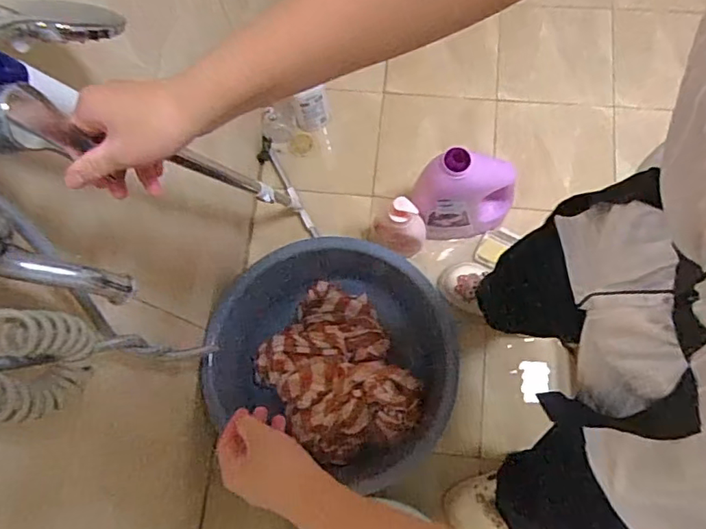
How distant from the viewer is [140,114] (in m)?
0.35

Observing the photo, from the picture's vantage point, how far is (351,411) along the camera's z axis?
107.0cm

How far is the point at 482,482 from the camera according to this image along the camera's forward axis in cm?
109.2

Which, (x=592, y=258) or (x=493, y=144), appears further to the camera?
(x=493, y=144)

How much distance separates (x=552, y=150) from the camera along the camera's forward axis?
4.532 feet

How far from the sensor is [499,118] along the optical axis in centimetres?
136.8

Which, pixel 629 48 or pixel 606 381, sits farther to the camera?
pixel 629 48

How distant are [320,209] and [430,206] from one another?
0.34 metres

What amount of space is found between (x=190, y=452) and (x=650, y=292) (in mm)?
952

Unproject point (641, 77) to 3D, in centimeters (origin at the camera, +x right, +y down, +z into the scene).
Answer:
(71.8, -46.4, 132.7)

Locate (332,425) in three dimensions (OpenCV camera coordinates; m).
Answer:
(-0.041, 0.326, 1.083)

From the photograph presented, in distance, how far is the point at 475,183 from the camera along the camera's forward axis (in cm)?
105.9

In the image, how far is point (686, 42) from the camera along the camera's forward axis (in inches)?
51.51

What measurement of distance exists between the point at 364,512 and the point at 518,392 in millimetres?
927

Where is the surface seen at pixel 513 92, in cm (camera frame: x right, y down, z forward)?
(40.5, -43.3, 134.7)

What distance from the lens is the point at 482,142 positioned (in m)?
1.38

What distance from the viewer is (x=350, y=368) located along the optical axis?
1.09 m

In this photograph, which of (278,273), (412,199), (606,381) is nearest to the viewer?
(606,381)

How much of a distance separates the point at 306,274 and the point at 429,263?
42.3 cm

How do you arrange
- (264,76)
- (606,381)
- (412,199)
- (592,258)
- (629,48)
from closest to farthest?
(264,76), (606,381), (592,258), (412,199), (629,48)

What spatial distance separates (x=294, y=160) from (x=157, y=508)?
0.81 metres

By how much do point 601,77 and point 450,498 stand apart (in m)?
1.06
